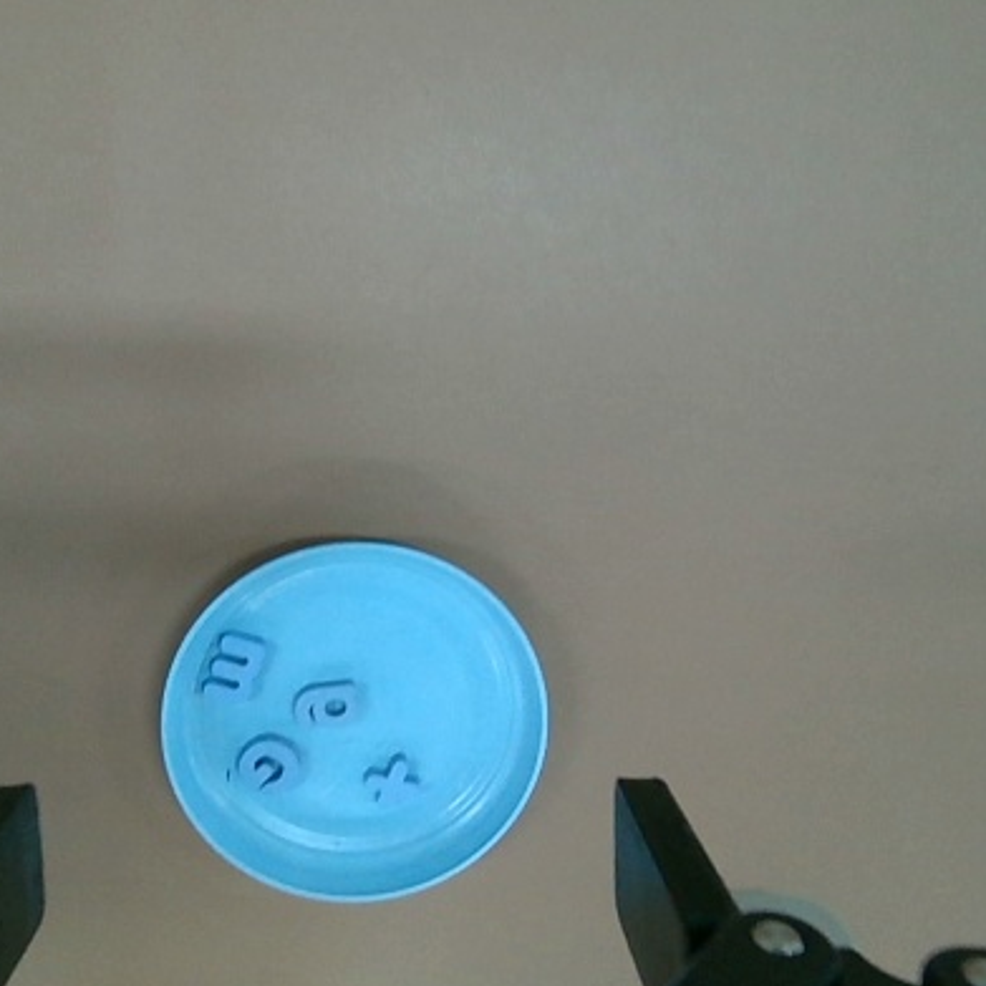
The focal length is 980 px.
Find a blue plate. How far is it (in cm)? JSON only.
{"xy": [354, 702], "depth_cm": 51.1}
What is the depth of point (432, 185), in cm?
47.3
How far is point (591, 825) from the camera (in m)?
0.539
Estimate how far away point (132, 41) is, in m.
0.454
